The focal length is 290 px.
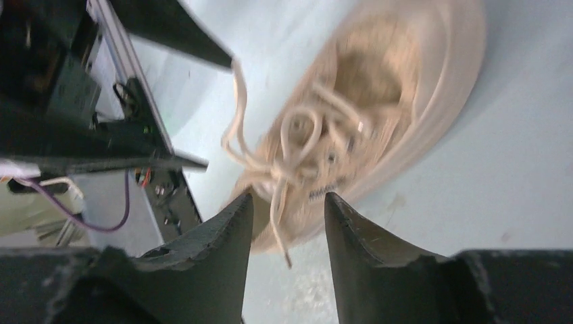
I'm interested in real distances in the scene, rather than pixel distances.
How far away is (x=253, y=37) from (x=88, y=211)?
68.3 centimetres

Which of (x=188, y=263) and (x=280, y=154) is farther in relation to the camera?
(x=280, y=154)

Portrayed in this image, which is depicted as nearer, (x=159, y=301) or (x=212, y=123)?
(x=159, y=301)

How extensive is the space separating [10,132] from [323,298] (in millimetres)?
274

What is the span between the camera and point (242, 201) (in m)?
0.127

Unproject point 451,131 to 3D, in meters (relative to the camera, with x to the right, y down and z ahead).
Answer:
(0.111, -0.021, 0.198)

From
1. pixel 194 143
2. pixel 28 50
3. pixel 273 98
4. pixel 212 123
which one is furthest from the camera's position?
pixel 194 143

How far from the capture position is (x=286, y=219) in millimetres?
217

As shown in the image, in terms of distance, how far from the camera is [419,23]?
0.155 metres

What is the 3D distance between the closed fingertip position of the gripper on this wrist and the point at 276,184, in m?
0.066

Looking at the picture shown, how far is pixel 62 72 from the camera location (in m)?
0.147

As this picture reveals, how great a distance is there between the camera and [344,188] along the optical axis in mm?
196

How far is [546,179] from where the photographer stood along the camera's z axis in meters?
0.171

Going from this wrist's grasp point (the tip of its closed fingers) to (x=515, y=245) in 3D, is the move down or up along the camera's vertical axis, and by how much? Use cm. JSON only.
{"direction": "down", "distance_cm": 3.5}

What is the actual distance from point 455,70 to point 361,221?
0.115m

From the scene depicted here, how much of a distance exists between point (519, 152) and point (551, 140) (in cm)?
1.6

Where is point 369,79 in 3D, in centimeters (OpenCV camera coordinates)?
(5.5, -5.6, 19.6)

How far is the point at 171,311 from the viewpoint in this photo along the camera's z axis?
0.058 metres

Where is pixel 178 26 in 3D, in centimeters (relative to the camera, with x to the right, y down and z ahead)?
(-6.6, -8.2, 17.4)

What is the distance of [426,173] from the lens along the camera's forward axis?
213mm

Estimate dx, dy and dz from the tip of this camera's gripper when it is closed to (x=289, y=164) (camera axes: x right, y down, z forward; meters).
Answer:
(0.001, -0.016, 0.055)

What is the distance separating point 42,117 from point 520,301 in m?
0.156

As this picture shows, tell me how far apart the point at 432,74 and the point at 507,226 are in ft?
0.368

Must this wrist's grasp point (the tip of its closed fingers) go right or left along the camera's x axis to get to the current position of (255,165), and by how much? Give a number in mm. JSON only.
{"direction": "left", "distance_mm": 24}

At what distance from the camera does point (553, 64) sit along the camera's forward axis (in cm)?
16.2

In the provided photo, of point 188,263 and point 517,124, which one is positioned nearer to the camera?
point 188,263

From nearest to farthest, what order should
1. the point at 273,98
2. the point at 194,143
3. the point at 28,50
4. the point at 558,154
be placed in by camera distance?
the point at 28,50 → the point at 558,154 → the point at 273,98 → the point at 194,143
